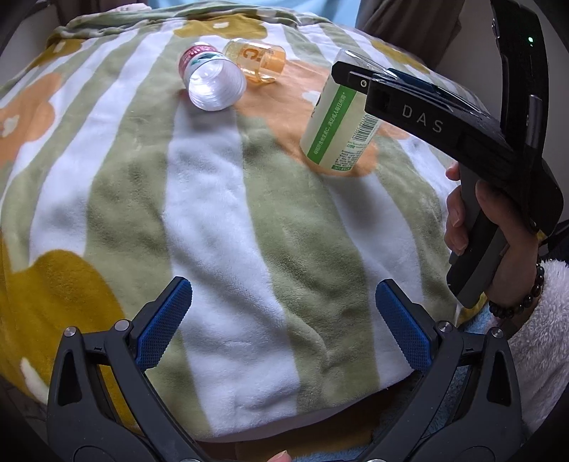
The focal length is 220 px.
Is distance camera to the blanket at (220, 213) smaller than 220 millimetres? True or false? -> True.
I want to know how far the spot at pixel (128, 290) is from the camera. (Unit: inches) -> The depth is 4.3 inches.
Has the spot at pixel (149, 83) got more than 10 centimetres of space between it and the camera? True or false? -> True.
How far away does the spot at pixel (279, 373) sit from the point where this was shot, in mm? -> 116 millimetres from the camera.
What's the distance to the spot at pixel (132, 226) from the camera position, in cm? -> I'd estimate 12.7 centimetres.
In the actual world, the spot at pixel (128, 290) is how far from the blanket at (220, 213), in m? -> approx 0.084 metres
